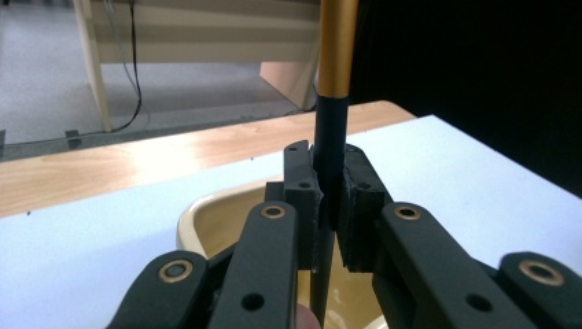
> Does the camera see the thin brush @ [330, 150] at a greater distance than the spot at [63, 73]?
No
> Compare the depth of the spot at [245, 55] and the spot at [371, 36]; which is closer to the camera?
The spot at [371, 36]
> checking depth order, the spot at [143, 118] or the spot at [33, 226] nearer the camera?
The spot at [33, 226]
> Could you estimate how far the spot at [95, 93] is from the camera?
Approx. 1.49 m
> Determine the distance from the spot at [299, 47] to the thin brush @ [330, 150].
Approx. 1.81 m
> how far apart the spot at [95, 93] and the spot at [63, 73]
Approx. 0.59 m
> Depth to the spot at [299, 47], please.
Approx. 1.76 m
